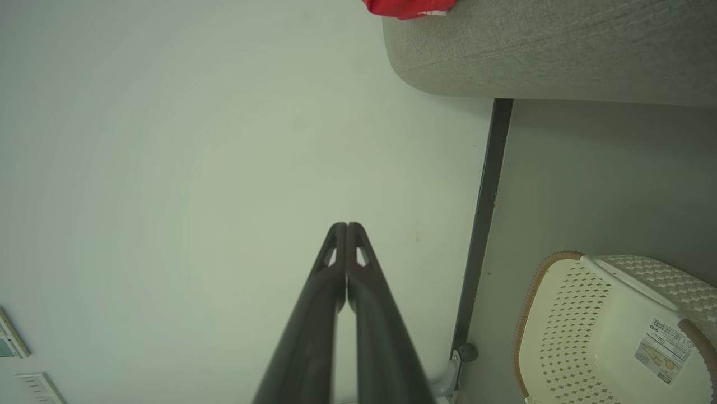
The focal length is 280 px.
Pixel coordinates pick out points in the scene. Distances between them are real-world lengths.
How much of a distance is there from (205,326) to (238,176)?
432mm

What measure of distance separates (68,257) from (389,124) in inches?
29.50

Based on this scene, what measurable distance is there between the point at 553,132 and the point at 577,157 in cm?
7.5

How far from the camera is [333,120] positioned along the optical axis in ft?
1.88

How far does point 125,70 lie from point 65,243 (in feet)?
1.26

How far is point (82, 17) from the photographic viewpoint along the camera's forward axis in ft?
1.35

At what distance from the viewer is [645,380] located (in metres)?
0.40

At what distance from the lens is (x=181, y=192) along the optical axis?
1.877 feet

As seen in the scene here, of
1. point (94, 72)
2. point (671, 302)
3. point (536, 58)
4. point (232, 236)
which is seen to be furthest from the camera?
point (232, 236)

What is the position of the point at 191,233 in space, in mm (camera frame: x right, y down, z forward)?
(-379, 25, 613)

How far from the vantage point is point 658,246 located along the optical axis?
38.0 centimetres

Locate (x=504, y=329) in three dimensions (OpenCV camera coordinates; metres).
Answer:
(0.385, 0.287, 0.735)

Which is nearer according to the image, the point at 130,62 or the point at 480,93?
the point at 480,93

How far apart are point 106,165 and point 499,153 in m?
0.84

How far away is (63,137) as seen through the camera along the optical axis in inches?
18.73

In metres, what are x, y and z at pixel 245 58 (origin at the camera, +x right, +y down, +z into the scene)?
(-0.211, -0.295, 0.495)

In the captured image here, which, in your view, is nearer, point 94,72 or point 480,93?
point 480,93

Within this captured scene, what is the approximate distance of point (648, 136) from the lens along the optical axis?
0.38m

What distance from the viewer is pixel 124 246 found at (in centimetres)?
59.4

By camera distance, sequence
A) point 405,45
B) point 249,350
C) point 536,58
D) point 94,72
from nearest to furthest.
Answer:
point 536,58 < point 405,45 < point 94,72 < point 249,350

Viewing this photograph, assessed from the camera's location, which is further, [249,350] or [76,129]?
[249,350]

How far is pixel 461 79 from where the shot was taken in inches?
11.91

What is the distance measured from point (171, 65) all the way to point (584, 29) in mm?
589
